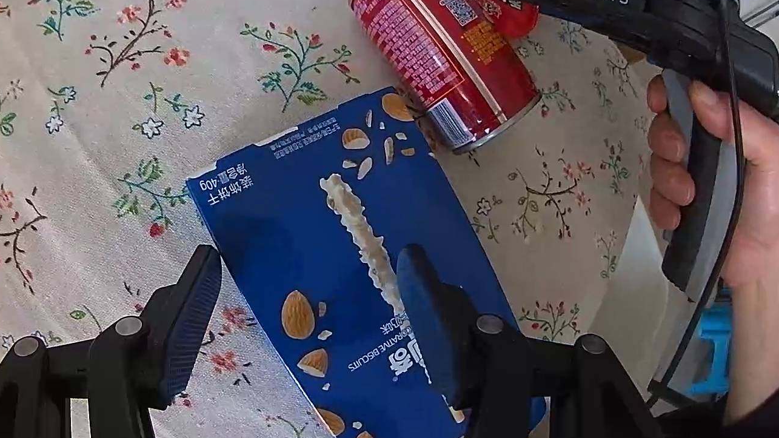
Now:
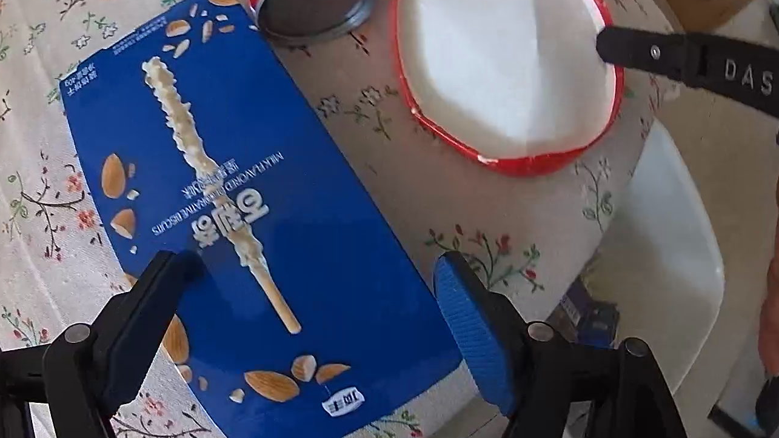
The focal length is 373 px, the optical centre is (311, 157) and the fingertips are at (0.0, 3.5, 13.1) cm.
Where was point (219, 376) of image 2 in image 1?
out of view
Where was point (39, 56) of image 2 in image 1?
[78, 139]
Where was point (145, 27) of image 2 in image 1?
[312, 128]
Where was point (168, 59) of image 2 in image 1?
[350, 179]
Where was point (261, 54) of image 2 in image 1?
[440, 184]
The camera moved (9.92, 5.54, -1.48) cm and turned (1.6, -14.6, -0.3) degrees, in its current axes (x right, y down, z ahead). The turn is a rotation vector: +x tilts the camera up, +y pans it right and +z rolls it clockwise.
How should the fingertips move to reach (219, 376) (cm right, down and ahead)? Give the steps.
Same point in image 1: out of view, so can't triangulate
Estimated depth ≈ 10.5 cm
Right of the camera ≈ -3.0 cm
Down from the camera ≈ 7.2 cm
Offset = (right, down, depth) - fingertips = (-3.0, 7.2, 10.5) - (0.0, 3.5, 13.1) = (-3.0, 3.7, -2.6) cm
Between the fingers? no
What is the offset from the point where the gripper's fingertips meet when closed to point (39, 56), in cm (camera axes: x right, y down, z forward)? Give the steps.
Same point in image 1: (78, 139)
Lens distortion: too large to triangulate
Estimated depth ≈ 16.9 cm
Right of the camera ≈ -15.9 cm
Down from the camera ≈ -5.9 cm
Offset = (right, down, depth) - fingertips = (-15.9, -5.9, 16.9) - (0.0, 3.5, 13.1) = (-15.9, -9.4, 3.8) cm
Between the fingers? no
